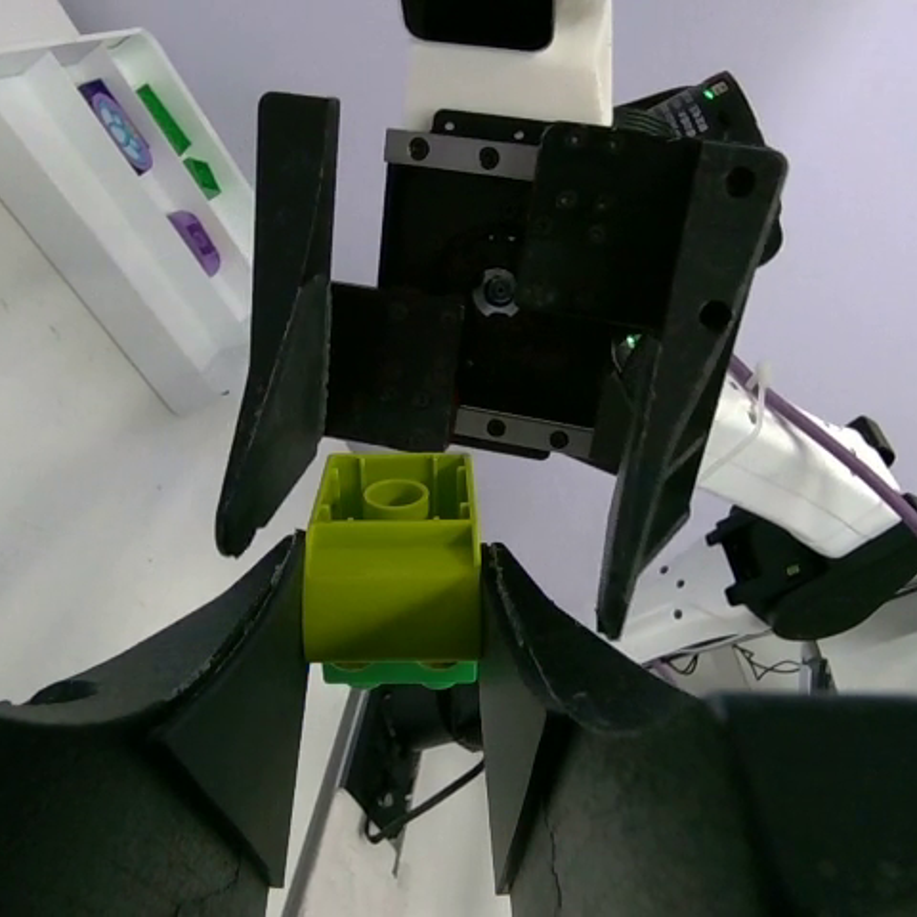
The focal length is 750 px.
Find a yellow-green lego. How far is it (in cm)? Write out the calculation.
Location: (392, 543)
Edges: (306, 570), (478, 570)
Apparent span = 478 - 306 = 172 px
Physical span ~ 3.0 cm
Distance from the camera = focal length * physical span / apparent span = 750 * 3.0 / 172 = 13.1 cm
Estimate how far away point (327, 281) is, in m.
0.201
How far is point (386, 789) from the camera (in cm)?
61.9
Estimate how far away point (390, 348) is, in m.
0.220
